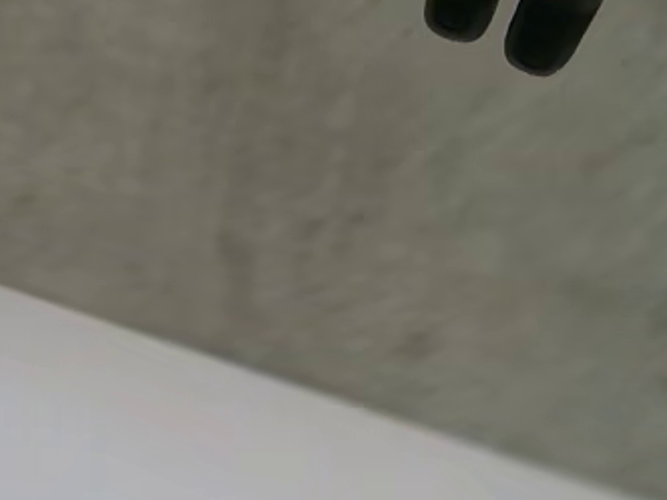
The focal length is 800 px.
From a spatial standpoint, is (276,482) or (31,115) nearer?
(276,482)

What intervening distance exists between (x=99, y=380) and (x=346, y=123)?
310mm

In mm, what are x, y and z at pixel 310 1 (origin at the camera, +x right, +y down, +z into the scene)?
(-21, -213, 677)

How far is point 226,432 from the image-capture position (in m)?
0.638

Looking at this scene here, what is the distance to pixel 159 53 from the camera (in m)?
0.722

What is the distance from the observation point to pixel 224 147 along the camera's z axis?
0.723 m

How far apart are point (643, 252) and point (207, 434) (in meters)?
0.371

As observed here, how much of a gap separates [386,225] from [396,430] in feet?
0.587

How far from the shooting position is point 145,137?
74.2 centimetres

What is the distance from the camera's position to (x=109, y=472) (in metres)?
0.556

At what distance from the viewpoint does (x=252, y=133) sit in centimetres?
71.4

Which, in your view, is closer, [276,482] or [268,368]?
[276,482]

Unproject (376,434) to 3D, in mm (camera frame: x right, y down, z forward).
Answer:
(35, 158, 690)

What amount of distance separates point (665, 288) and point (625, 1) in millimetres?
222

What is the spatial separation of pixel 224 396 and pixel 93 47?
354 millimetres

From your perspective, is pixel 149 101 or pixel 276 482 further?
pixel 149 101

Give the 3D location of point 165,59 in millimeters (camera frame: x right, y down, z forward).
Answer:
(-156, -178, 721)

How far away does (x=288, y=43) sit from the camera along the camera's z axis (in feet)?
2.262

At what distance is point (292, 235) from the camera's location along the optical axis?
723 mm

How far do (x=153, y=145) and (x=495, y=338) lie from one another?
355mm

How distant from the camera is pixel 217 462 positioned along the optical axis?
1.968 ft
